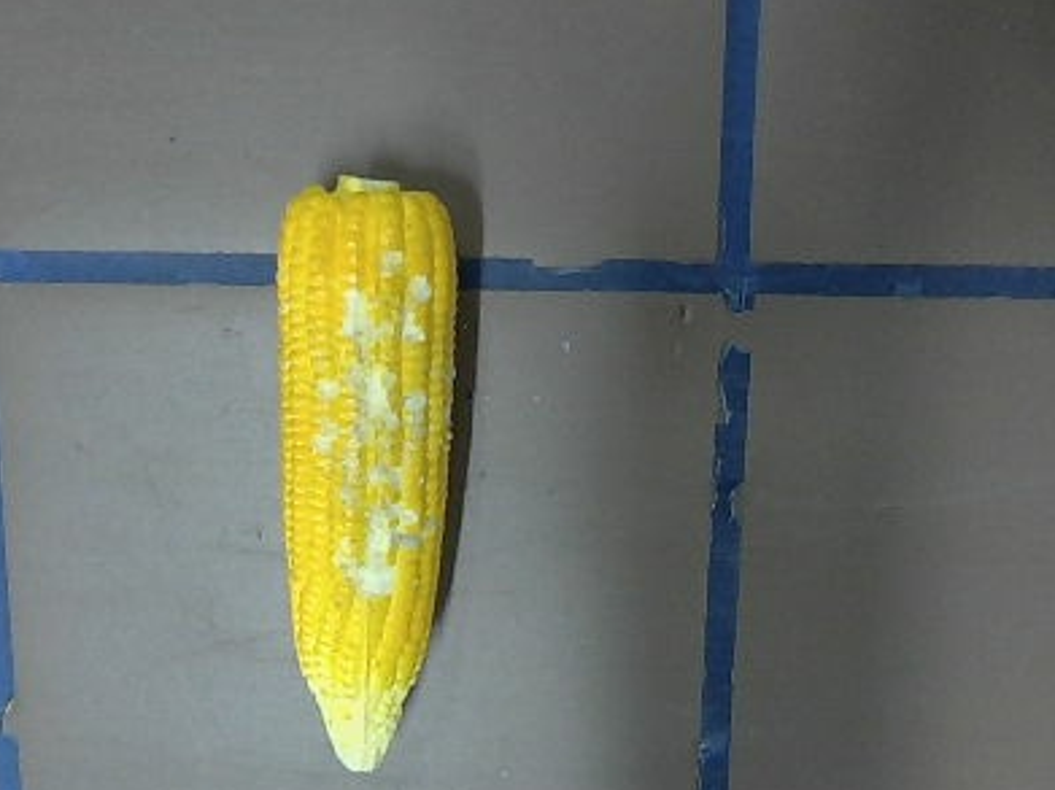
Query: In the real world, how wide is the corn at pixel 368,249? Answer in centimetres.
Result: 4.7cm, roughly.
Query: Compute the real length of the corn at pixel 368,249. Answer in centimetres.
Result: Probably 18.1cm.
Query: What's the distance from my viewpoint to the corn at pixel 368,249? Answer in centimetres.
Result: 34.3cm or so.
